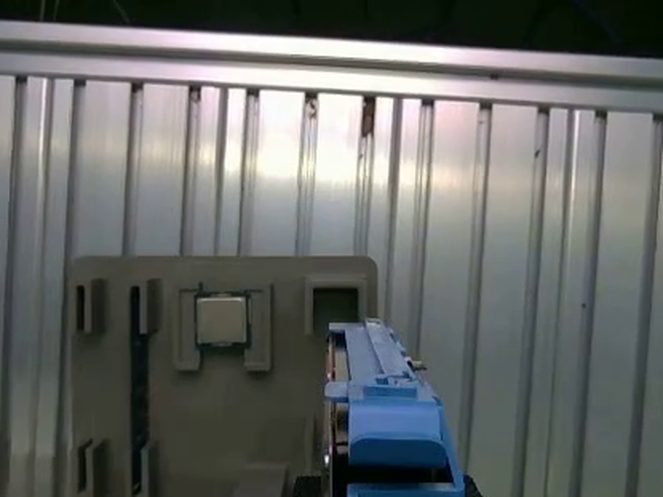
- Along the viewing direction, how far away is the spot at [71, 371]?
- around 437 mm
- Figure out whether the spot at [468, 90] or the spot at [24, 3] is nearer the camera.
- the spot at [468, 90]
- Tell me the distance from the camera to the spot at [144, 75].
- around 438 mm
